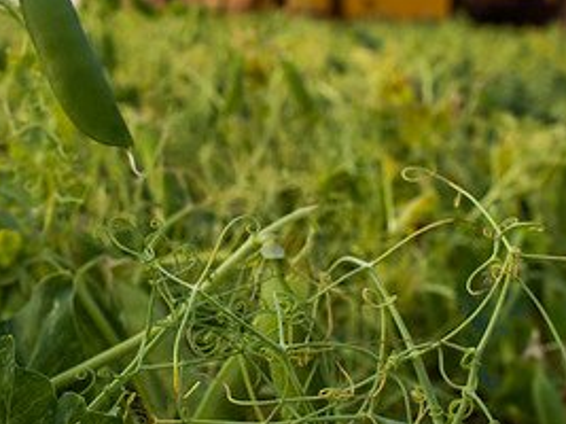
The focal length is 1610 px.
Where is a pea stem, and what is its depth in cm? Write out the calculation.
Location: (206, 278)
Edges: (56, 389), (316, 206)
Span in pixels = sqrt((316 - 56)**2 + (389 - 206)**2) = 318 px
Actual span ~ 8.4 cm
Distance from the camera = focal length * actual span / span in pixels = 1610 * 8.4 / 318 = 42.5 cm
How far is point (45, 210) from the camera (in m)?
0.590
